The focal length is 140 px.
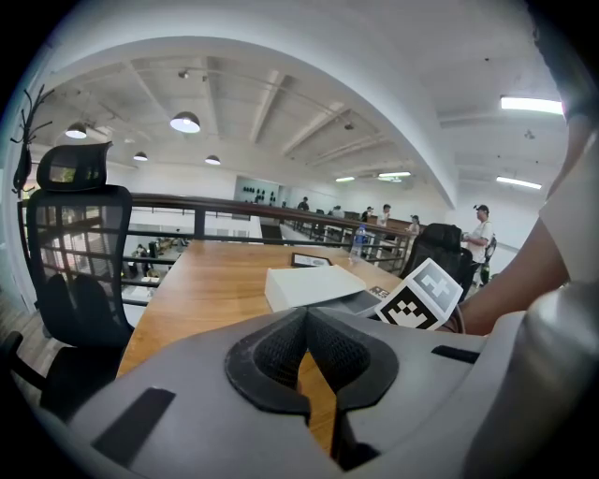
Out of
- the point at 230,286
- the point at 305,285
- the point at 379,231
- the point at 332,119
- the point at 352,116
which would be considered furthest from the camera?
the point at 332,119

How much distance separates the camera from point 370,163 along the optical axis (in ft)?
15.345

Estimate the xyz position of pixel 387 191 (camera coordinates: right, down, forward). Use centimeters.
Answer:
(344.8, -196.1, 521.1)

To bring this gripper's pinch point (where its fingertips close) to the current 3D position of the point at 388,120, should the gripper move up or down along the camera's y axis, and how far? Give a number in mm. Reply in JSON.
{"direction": "up", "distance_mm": 1318}

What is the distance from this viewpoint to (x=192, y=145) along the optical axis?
3956mm

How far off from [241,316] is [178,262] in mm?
338

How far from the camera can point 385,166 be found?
430.4 centimetres

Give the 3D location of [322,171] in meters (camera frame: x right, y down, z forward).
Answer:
(0.884, -3.179, 6.303)

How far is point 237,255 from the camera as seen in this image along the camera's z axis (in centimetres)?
58.2

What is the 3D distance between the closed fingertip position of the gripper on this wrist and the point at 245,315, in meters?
0.247

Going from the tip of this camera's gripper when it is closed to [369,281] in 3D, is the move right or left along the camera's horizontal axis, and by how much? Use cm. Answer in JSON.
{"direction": "right", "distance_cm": 28.8}

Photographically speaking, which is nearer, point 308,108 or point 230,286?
point 230,286

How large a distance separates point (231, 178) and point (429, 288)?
251.65 inches

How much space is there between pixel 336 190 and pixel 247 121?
4.946 m

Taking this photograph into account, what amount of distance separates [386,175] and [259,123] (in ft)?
15.014

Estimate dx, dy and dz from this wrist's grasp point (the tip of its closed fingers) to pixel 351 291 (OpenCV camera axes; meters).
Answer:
(0.114, 0.083, 0.231)

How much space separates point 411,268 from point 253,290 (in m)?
1.246

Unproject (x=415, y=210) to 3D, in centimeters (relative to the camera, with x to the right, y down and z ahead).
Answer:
(414.1, -102.8, 442.0)

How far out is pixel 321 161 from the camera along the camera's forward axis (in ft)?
17.913

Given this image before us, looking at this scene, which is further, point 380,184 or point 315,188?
point 315,188

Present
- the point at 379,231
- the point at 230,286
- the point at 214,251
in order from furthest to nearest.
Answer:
the point at 379,231, the point at 214,251, the point at 230,286

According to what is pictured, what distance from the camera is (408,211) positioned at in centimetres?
462.6

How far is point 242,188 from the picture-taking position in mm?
5443

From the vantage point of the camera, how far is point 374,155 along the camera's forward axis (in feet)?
13.369

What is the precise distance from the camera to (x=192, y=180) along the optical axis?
14.747ft

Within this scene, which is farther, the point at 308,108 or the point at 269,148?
the point at 269,148

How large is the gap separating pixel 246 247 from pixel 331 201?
21.322 feet
